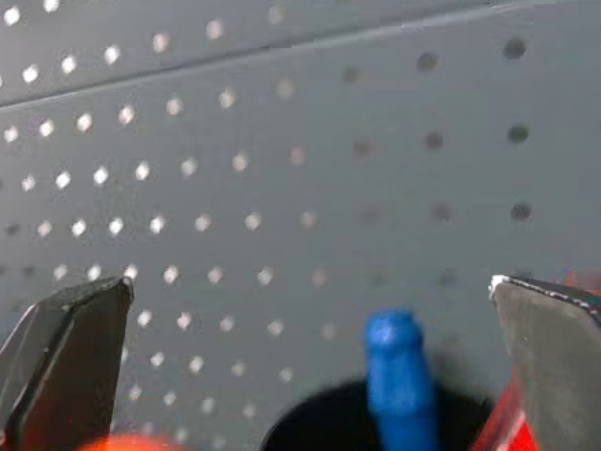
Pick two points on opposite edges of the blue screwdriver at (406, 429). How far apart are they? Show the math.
Physical span ≈ 1.8 cm
Opposite edges: (379, 436), (436, 423)
Apparent span = √((436 − 379)² + (436 − 423)²) = 58 px
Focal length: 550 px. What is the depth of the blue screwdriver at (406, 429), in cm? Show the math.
Distance from the camera = focal length × physical span / apparent span = 550 × 1.8 / 58 = 17.1 cm
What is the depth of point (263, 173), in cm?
21.3
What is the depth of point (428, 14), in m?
0.164
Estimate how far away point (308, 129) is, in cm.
19.7
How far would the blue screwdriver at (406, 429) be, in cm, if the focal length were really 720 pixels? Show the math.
Distance from the camera = focal length × physical span / apparent span = 720 × 1.8 / 58 = 22.3 cm
